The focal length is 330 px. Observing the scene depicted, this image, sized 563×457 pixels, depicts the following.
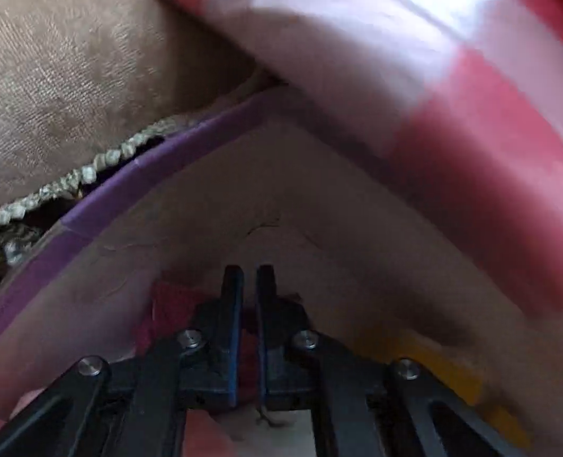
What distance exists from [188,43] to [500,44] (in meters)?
0.107

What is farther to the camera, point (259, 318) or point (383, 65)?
point (259, 318)

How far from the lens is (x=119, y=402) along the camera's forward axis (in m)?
0.062

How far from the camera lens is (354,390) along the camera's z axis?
6.7cm

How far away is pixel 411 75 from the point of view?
0.072 metres

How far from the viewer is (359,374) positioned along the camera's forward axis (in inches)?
2.85

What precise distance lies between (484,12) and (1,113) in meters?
0.161

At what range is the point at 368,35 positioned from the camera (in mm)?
73

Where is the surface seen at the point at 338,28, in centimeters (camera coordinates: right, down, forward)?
(1.6, -5.3, 7.5)

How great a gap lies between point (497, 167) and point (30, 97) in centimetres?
12.5

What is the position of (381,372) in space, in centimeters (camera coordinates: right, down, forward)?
(2.6, 3.7, 7.4)

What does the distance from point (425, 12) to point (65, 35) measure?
0.353ft

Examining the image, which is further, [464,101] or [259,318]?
[259,318]

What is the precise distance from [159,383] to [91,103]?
0.080 meters

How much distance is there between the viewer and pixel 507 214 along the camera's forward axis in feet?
0.225

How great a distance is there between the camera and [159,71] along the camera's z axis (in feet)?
0.298

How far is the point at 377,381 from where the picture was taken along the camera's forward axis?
0.072 m

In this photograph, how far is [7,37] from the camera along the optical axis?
2.04 inches

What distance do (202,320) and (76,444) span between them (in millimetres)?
52

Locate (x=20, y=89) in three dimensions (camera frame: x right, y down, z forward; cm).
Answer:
(-7.1, -3.6, 6.1)
